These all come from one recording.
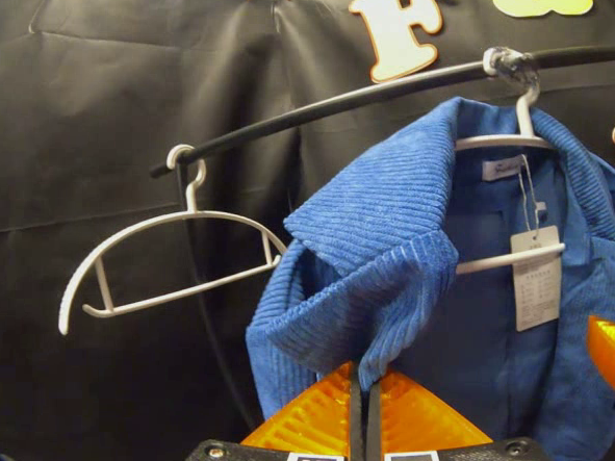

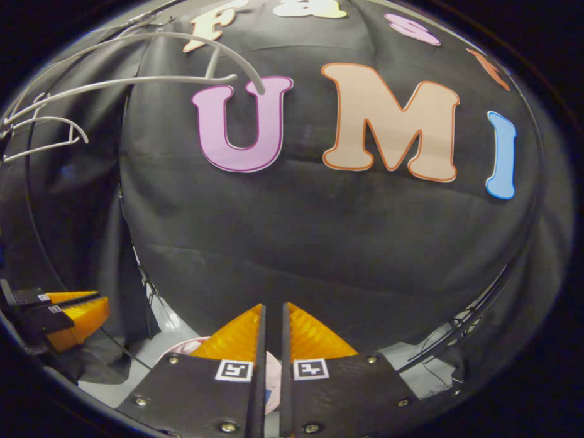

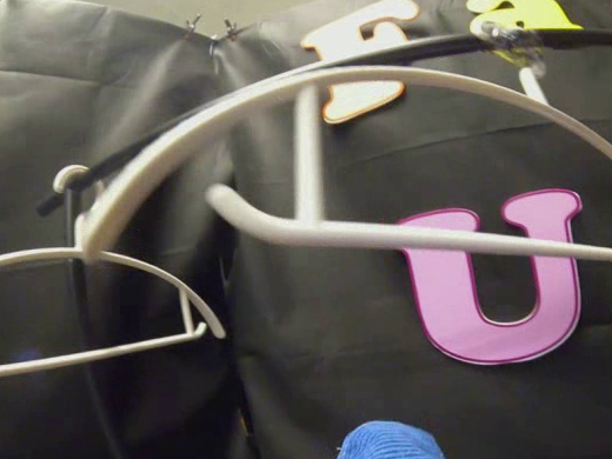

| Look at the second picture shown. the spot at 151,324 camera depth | 29 inches |
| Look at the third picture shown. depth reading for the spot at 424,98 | 25 inches |
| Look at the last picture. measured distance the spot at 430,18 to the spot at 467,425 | 36 inches |
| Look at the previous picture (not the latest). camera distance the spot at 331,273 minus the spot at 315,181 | 4 inches |
